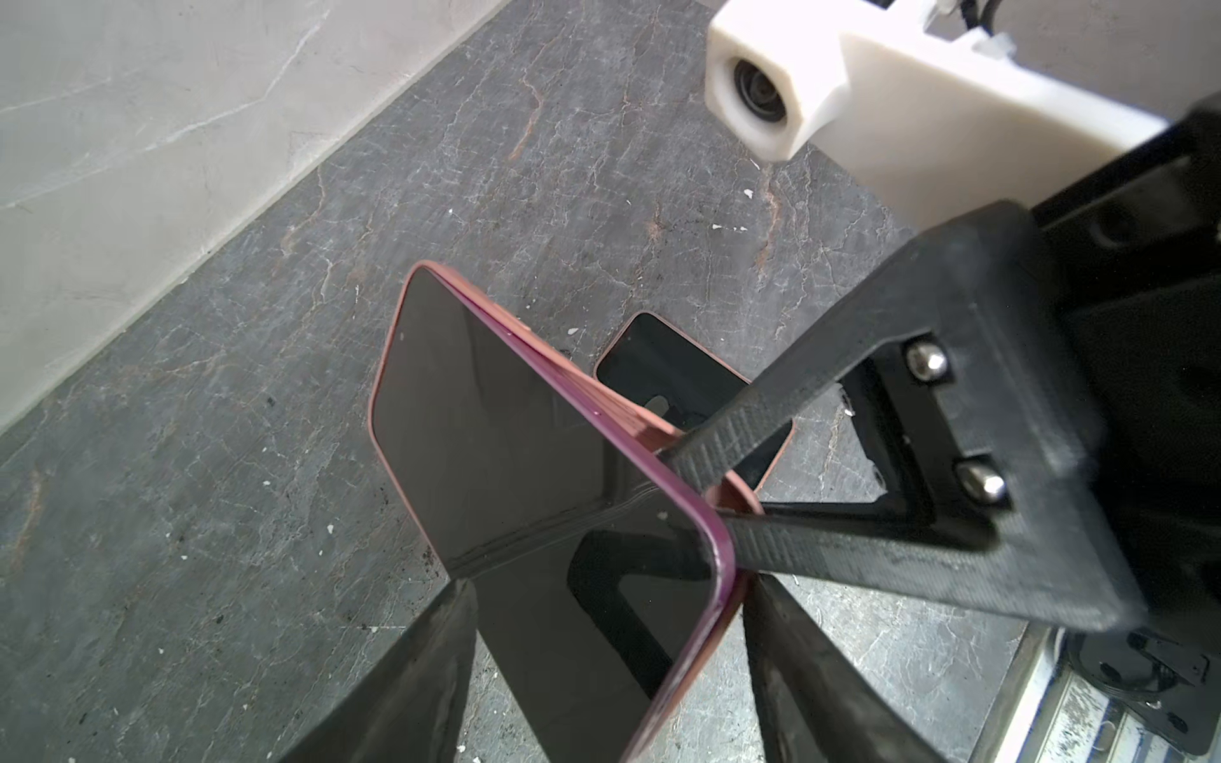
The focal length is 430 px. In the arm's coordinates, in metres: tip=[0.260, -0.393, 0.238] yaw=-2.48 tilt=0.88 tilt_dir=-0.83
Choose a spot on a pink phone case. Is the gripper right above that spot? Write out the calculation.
Pink phone case: pixel (633, 427)
Spot straight below the gripper: (609, 605)
Gap right in the picture ≈ 0.008 m
Gap up in the picture ≈ 0.037 m
Picture right, in the arm's axes = (cos(yaw), sin(yaw)) = (cos(-2.48), sin(-2.48)) = (-0.789, -0.614)
Picture up, in the arm's axes = (-sin(yaw), cos(yaw)) = (0.614, -0.789)
Move = gap right × picture right + gap up × picture up = 0.008 × (-0.789, -0.614) + 0.037 × (0.614, -0.789) = (0.016, -0.034) m
Goal = tip + move = (0.260, -0.393) + (0.016, -0.034) = (0.276, -0.427) m
Length of the move = √(0.016² + (-0.034)²) = 0.038 m
Lined up (within 0.02 m)? 0.038 ≥ 0.02, so no
